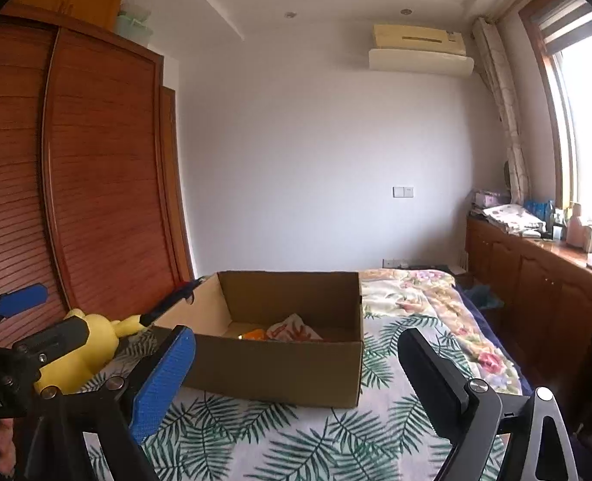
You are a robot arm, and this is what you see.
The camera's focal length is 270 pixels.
3D distance between the surface at x=88, y=230 and the surface at x=261, y=429 (mm): 990
3D distance between the louvred wooden wardrobe at x=87, y=183 and the surface at x=287, y=76 (mm): 1832
3D distance between the surface at x=216, y=145 and the surface at x=153, y=343 (mm): 2096
3D distance between the surface at x=326, y=31 and the surface at x=508, y=288 (mm): 2479
the louvred wooden wardrobe at x=87, y=183 camera distance (mm): 807
further back: the surface at x=153, y=343 or the surface at x=508, y=288: surface at x=508, y=288
closer to viewer the surface at x=261, y=429 vs the surface at x=216, y=145: surface at x=261, y=429
farther from viewpoint the surface at x=88, y=230 vs the surface at x=287, y=76: surface at x=287, y=76
